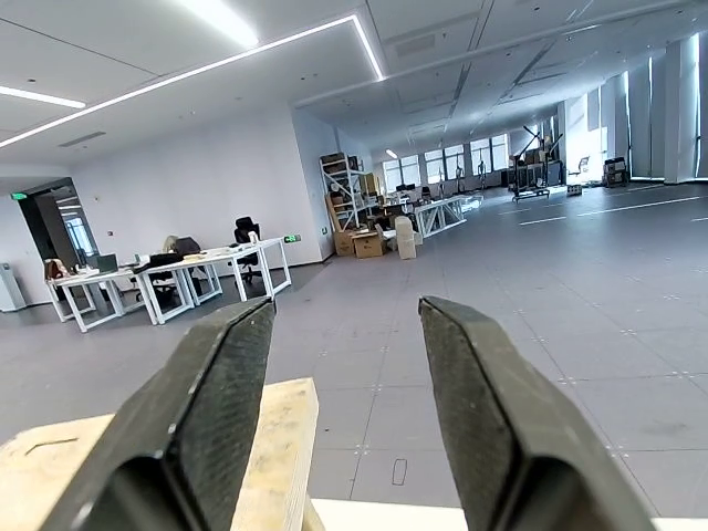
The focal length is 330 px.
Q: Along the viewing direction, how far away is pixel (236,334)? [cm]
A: 7.4 centimetres
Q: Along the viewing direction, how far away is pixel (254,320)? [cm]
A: 8.6 centimetres
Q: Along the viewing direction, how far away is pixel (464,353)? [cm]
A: 6.9 centimetres
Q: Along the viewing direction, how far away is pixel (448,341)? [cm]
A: 7.7 centimetres
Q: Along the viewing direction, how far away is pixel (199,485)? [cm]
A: 6.1 centimetres
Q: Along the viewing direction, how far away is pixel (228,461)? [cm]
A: 7.0 centimetres
